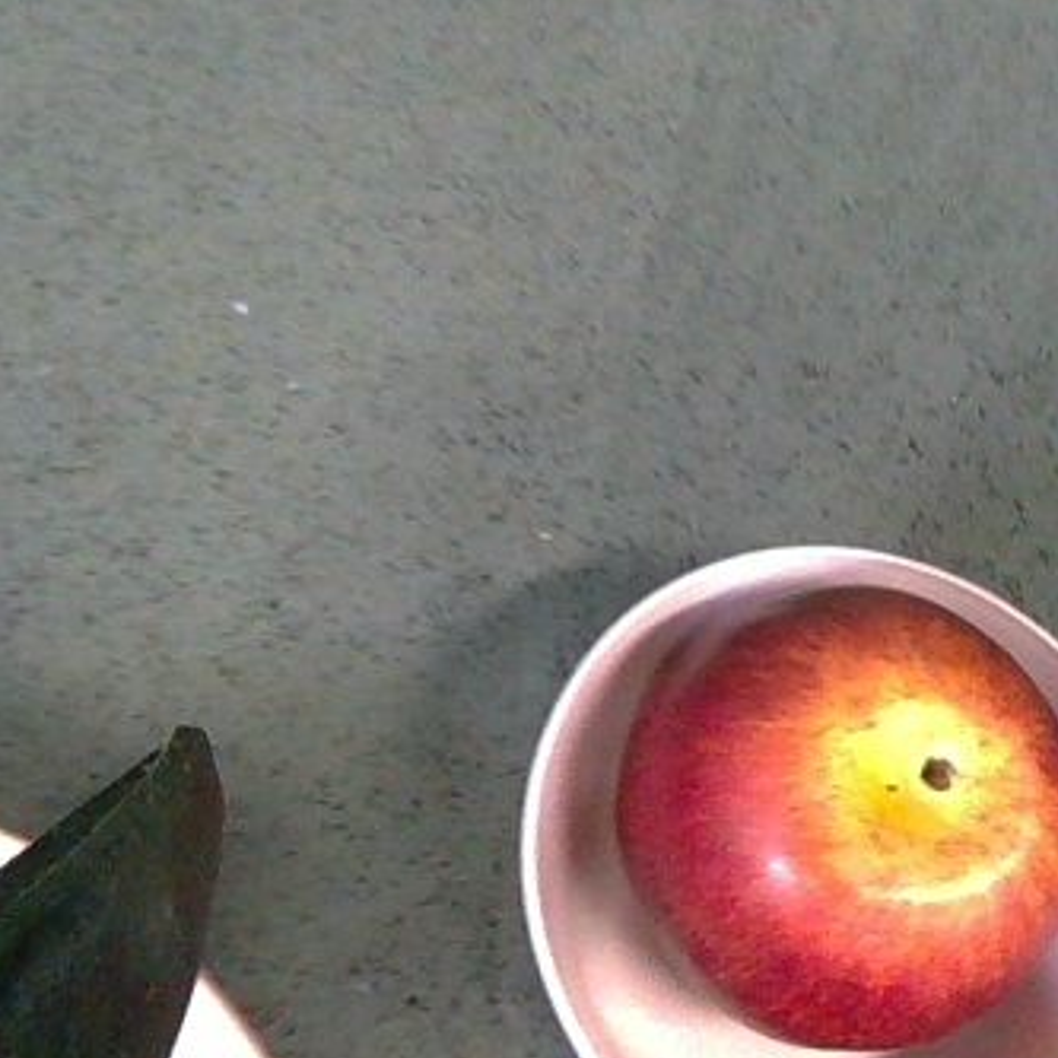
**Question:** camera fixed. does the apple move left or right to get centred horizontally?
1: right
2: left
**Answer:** 2: left

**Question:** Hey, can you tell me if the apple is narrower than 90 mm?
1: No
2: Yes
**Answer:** 2: Yes

